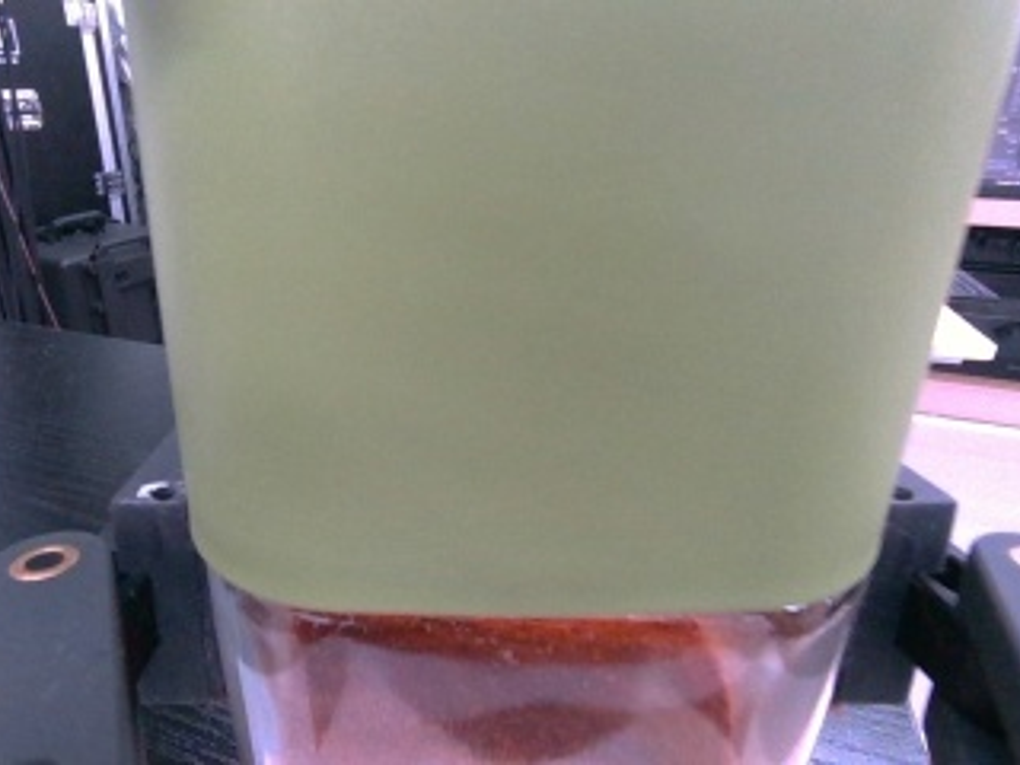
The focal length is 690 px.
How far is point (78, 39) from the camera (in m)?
2.089
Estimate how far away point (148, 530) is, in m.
0.075
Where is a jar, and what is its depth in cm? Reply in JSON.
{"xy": [537, 288], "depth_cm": 4.8}
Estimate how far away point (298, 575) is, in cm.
5.8
